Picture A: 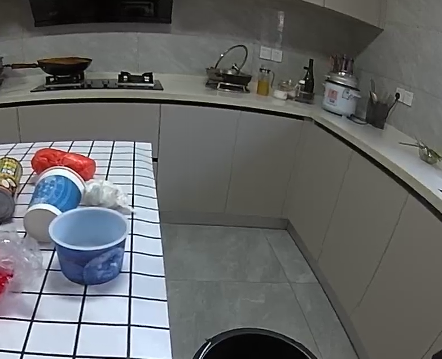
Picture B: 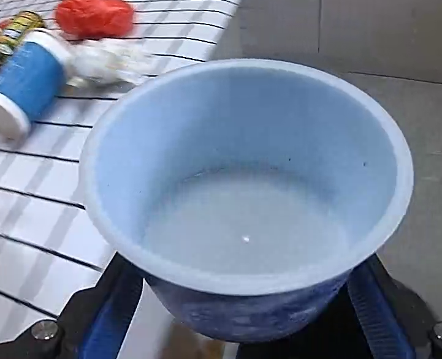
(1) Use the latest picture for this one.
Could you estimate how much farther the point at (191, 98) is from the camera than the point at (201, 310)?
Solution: 0.1 feet
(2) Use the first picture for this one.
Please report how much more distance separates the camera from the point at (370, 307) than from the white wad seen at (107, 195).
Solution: 2.9 feet
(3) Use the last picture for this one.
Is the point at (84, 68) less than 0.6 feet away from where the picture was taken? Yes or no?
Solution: no
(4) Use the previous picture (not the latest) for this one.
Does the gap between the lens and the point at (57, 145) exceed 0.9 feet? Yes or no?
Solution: yes
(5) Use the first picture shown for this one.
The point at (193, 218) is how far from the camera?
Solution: 6.9 feet
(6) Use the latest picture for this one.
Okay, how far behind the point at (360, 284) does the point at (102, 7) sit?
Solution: 0.9 feet
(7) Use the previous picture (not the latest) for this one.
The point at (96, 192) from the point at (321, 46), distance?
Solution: 7.8 feet
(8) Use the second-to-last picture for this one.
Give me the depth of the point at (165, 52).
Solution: 7.2 feet
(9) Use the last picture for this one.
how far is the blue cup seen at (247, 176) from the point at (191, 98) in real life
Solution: 0.1 feet
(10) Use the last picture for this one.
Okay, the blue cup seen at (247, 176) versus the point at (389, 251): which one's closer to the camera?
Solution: the blue cup seen at (247, 176)
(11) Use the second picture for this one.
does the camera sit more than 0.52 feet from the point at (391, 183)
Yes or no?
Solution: no
